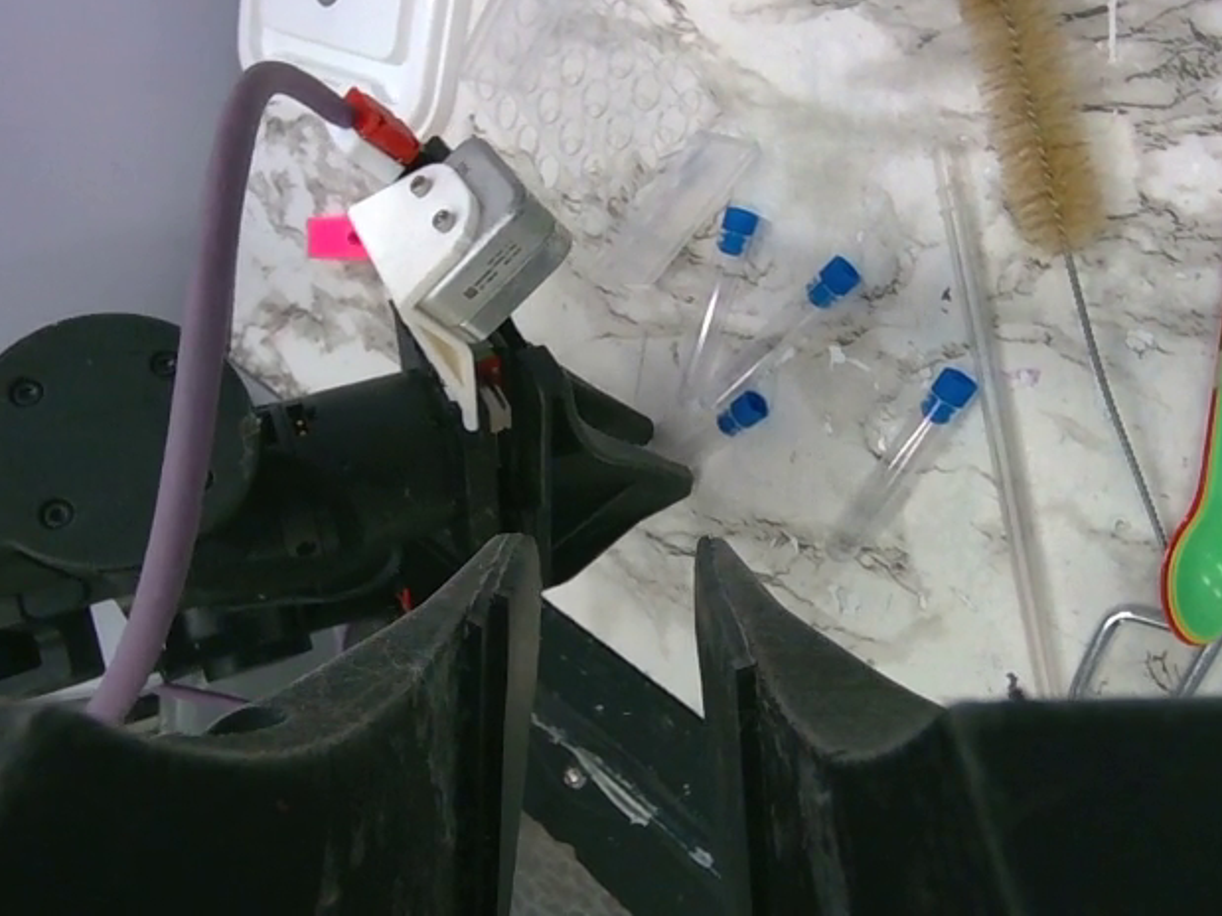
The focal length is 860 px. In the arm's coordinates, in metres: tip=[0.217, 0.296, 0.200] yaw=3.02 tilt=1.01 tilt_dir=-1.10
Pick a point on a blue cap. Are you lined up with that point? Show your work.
Blue cap: pixel (956, 387)
Where the gripper would land if lowered vertically: (991, 462)
Offset right in the picture: about -0.010 m
Offset up in the picture: about 0.025 m
Picture right, in the arm's axes = (cos(yaw), sin(yaw)) = (cos(3.02), sin(3.02)) = (-0.993, 0.121)
Picture up, in the arm's axes = (-sin(yaw), cos(yaw)) = (-0.121, -0.993)
Move = offset right * picture right + offset up * picture up = -0.010 * (-0.993, 0.121) + 0.025 * (-0.121, -0.993) = (0.007, -0.026) m
Goal = tip + move = (0.217, 0.296) + (0.007, -0.026) = (0.224, 0.270) m
Distance to move = sqrt(0.007^2 + (-0.026)^2) = 0.027 m
Lined up (within 0.02 m)? 0.027 >= 0.02, so no
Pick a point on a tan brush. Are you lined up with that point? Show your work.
Tan brush: pixel (1019, 46)
Where the gripper would land if lowered vertically: (991, 462)
Offset right in the picture: about 0.012 m
Offset up in the picture: about 0.126 m
Picture right, in the arm's axes = (cos(yaw), sin(yaw)) = (cos(3.02), sin(3.02)) = (-0.993, 0.121)
Picture up, in the arm's axes = (-sin(yaw), cos(yaw)) = (-0.121, -0.993)
Move = offset right * picture right + offset up * picture up = 0.012 * (-0.993, 0.121) + 0.126 * (-0.121, -0.993) = (-0.027, -0.124) m
Goal = tip + move = (0.217, 0.296) + (-0.027, -0.124) = (0.190, 0.172) m
Distance to move = sqrt((-0.027)^2 + (-0.124)^2) = 0.127 m
Lined up (within 0.02 m)? 0.127 >= 0.02, so no
